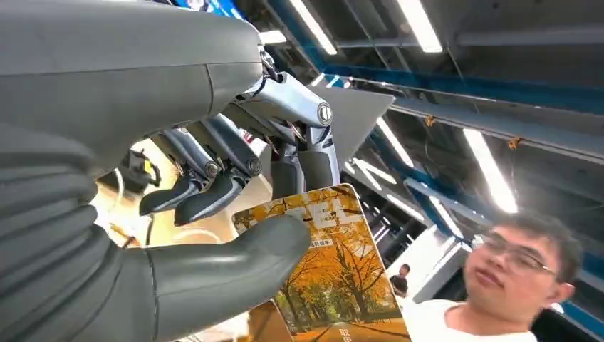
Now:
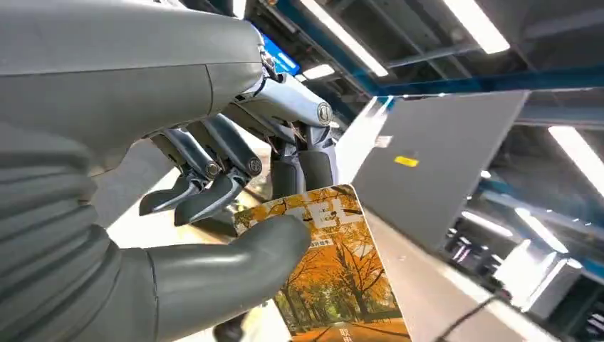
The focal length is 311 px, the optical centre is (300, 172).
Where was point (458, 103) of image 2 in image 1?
[349, 97]
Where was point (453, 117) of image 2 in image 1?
[343, 108]
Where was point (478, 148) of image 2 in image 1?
[352, 139]
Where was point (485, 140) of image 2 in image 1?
[358, 133]
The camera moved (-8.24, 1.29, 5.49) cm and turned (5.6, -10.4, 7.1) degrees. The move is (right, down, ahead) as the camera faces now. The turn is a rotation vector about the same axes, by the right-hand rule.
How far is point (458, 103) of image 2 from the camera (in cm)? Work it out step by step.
Same point in image 1: (349, 97)
Lens distortion: small
Corrected for the turn = (349, 97) rotated by (-5.6, 10.4, -7.1) degrees = (399, 117)
Disparity in x = 399 − 458 = -59 px
Pixels from centre = 399 − 300 = 99 px
Depth = (focal length × move right − pixels from centre × move ahead) / disparity = (311 × (-8.24) − 99 × 5.49) / (-59) = (-2562.64 − 543.51) / (-59) = -3106.15 / (-59) = 52.6 cm
